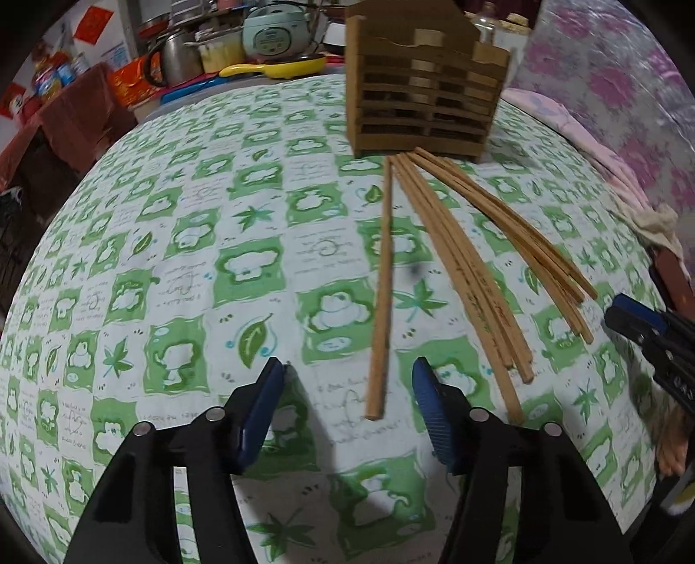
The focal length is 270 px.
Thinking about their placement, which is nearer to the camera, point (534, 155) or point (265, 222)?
point (265, 222)

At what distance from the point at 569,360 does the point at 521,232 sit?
0.344 ft

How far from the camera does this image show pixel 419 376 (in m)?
0.105

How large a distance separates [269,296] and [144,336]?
0.276 feet

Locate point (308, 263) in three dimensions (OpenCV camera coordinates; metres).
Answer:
(-0.024, -0.019, 0.157)

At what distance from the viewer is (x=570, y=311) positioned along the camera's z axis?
0.144 meters

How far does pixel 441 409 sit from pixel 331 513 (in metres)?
0.069

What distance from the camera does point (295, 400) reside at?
0.115 meters

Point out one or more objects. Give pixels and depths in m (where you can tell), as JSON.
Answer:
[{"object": "slatted wooden utensil holder", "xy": [421, 86], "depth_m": 0.172}, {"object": "green-and-white tablecloth", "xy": [195, 243], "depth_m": 0.163}, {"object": "yellow pan", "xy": [277, 67]}]

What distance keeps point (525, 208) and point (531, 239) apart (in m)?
0.057

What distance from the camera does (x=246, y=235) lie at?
0.168 metres

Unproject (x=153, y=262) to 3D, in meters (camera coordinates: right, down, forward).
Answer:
(-0.141, -0.024, 0.154)

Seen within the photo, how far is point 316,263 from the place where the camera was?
0.516 feet

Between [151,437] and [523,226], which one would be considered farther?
[523,226]

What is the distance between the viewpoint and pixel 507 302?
0.480 feet

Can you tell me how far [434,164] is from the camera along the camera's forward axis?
0.221 meters

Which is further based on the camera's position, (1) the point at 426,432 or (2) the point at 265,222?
(2) the point at 265,222

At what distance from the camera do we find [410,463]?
0.331 feet
